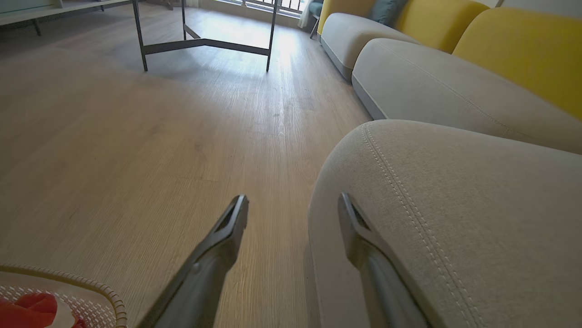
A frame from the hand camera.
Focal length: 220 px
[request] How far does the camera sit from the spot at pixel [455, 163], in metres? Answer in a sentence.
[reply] I'd say 0.248 m.
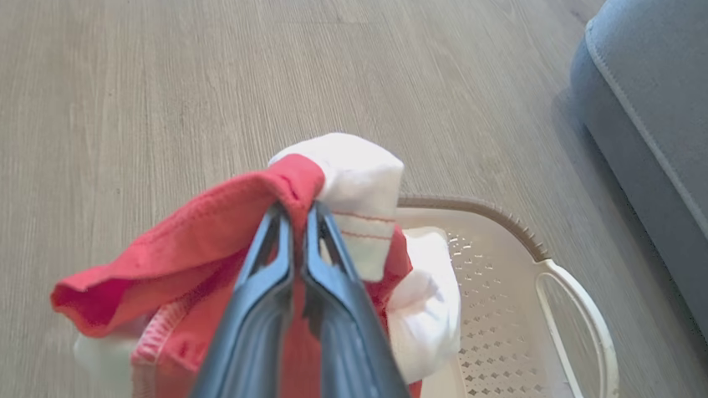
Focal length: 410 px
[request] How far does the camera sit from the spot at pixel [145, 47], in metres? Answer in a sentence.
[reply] I'd say 0.502 m.
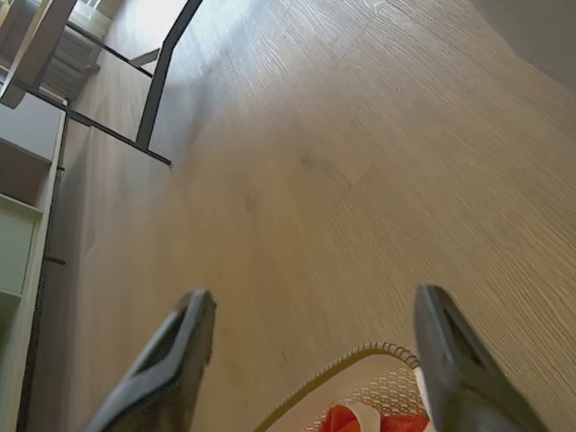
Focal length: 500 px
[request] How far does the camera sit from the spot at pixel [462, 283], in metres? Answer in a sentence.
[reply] I'd say 0.594 m.
